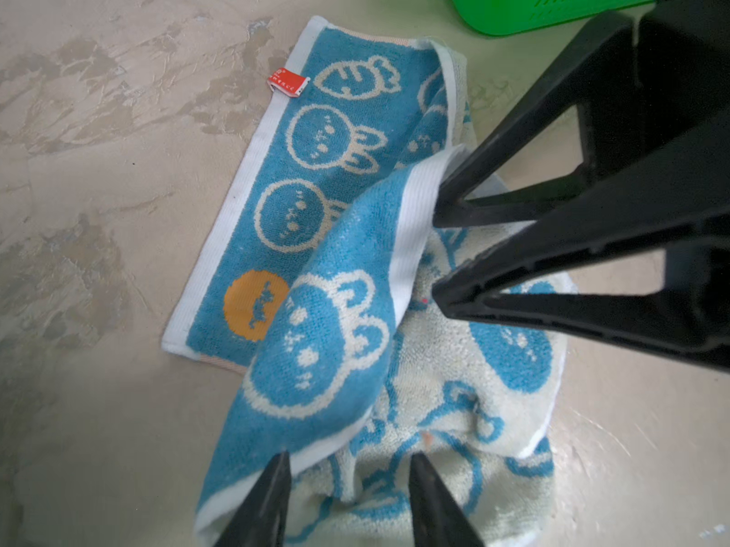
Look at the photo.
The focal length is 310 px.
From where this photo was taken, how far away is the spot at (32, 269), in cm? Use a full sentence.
The camera is separated from the spot at (32, 269) by 17.8 centimetres.
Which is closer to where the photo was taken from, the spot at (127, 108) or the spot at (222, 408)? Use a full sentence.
Of the spot at (127, 108) and the spot at (222, 408), nearest the camera position is the spot at (222, 408).
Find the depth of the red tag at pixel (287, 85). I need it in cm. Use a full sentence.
From the viewpoint of this photo, the red tag at pixel (287, 85) is 21.4 centimetres away.
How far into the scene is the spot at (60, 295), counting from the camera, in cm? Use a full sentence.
The camera depth at the spot at (60, 295) is 17.5 centimetres.
